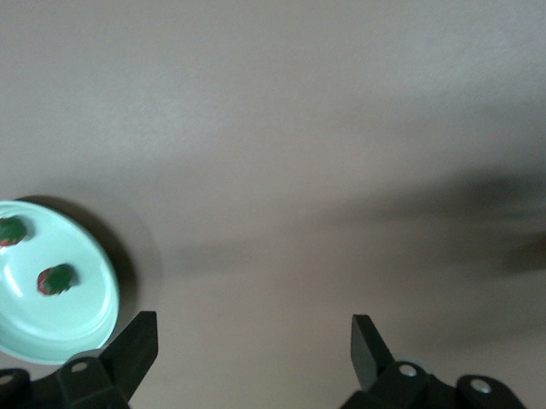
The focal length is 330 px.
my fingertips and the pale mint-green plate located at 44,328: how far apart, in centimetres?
~36.7 centimetres
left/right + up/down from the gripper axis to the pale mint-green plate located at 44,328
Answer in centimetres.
Left by 27.0 centimetres and down by 10.4 centimetres
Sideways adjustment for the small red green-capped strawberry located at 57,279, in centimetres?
Left by 22.6 centimetres
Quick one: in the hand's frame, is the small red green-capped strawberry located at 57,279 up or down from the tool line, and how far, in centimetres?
Down by 3.1 centimetres
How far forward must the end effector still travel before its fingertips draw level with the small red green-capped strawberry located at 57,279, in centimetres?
~18.8 centimetres
